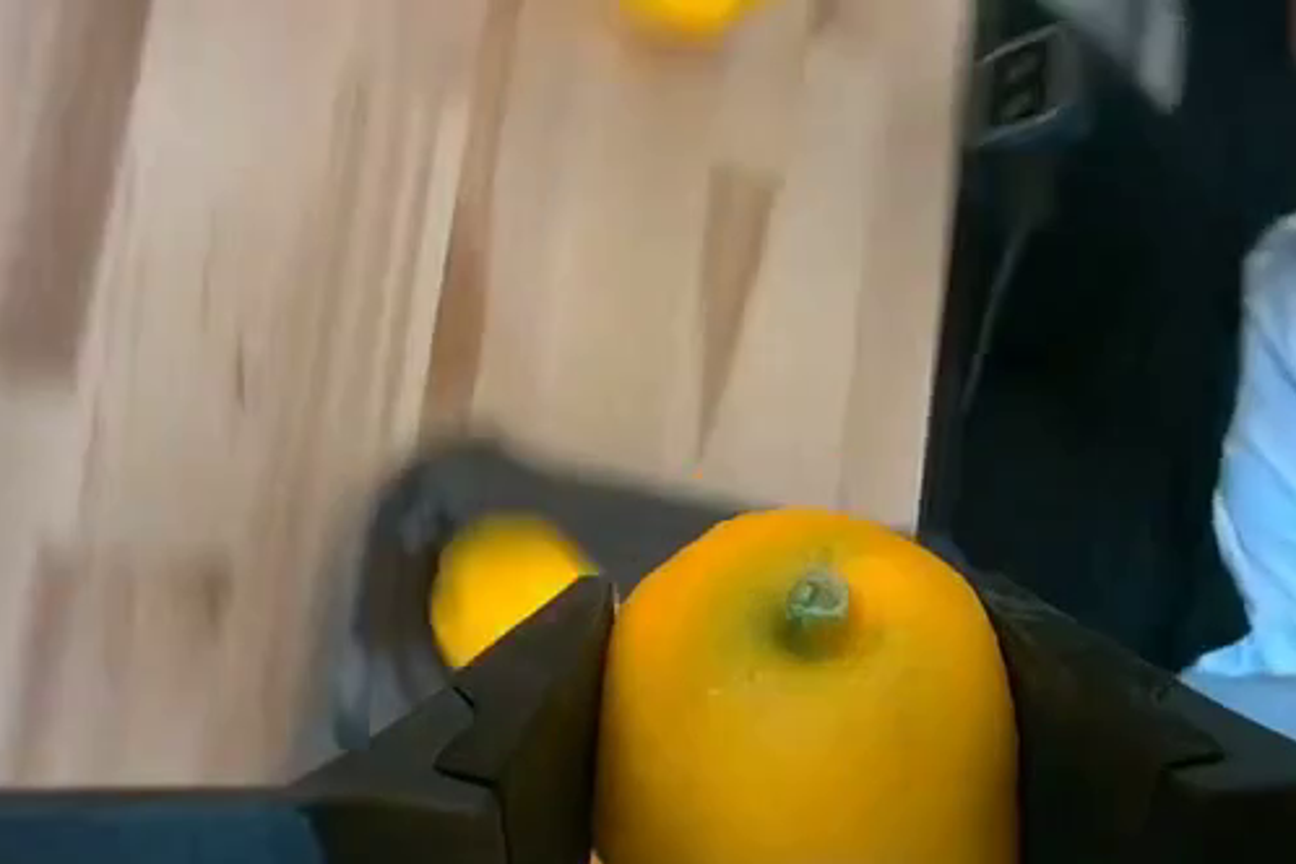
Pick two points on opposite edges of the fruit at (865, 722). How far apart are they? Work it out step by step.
True size ~ 4.1 cm
Edge pixels: (602, 722), (1013, 722)
Apparent size = 1013 - 602 = 411 px
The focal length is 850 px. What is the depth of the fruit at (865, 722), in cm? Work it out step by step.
Depth = focal length * true size / apparent size = 850 * 4.1 / 411 = 8.5 cm
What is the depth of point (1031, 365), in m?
0.44
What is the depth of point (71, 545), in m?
0.21
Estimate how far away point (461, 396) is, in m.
0.27
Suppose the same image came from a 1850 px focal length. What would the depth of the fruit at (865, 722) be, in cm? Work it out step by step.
Depth = focal length * true size / apparent size = 1850 * 4.1 / 411 = 18.5 cm
